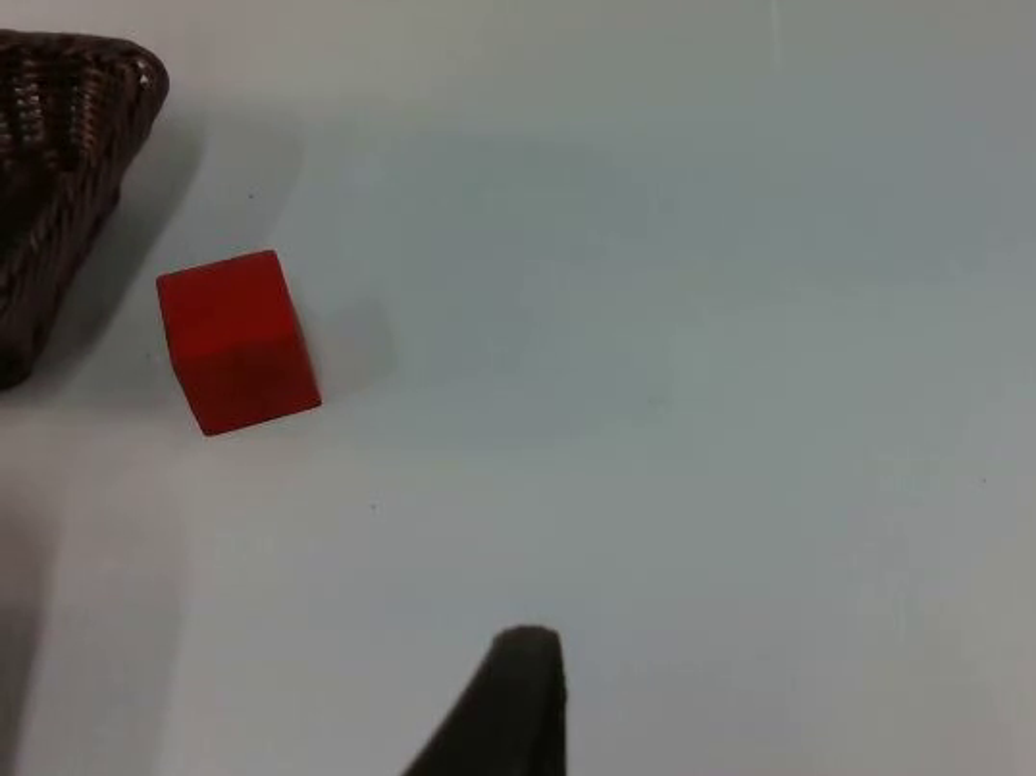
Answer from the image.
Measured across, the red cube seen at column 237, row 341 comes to 0.05 m.
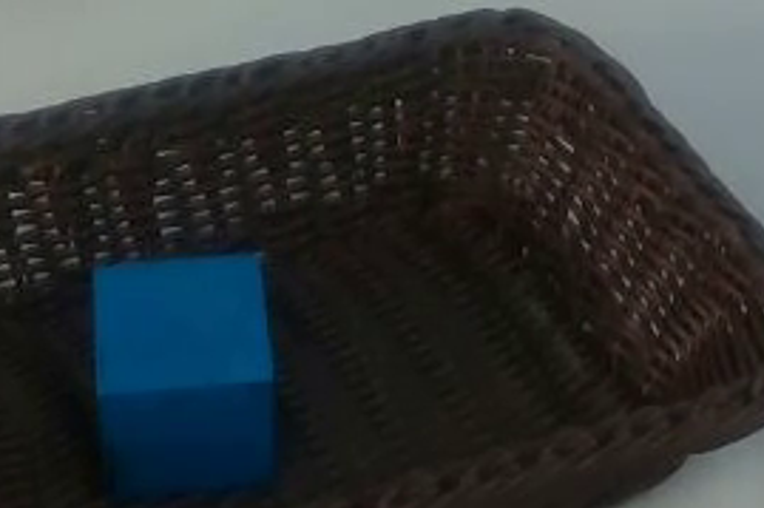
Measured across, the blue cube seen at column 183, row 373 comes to 0.05 m.
